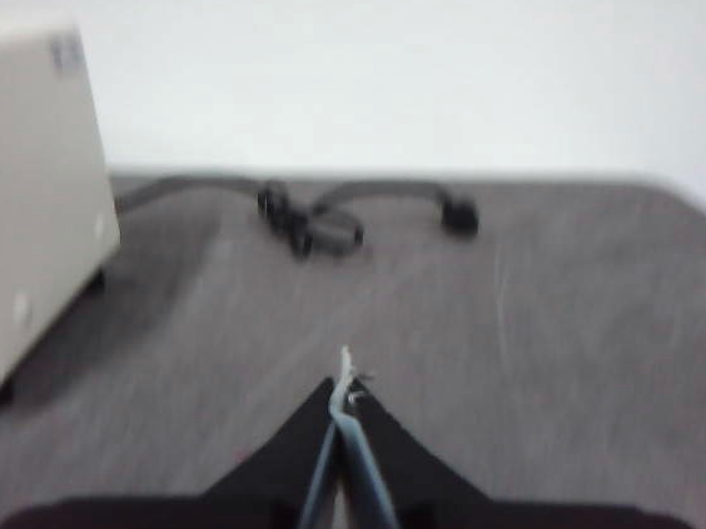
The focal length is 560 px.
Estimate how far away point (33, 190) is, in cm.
33.4
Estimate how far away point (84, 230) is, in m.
0.402
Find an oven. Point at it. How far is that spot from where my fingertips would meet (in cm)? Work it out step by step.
Where the fingertips would meet: at (342, 390), depth ≈ 13.4 cm
Oven: at (8, 196), depth ≈ 30.7 cm
Forward = object depth − fingertip depth = 30.7 − 13.4 = 17.3 cm
Right of the fingertips ≈ -18.1 cm
Down from the fingertips ≈ -7.2 cm
Total distance = √(forward² + right² + down²) = √(17.3² + (-18.1)² + (-7.2)²) = 26.1 cm
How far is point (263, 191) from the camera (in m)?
0.566
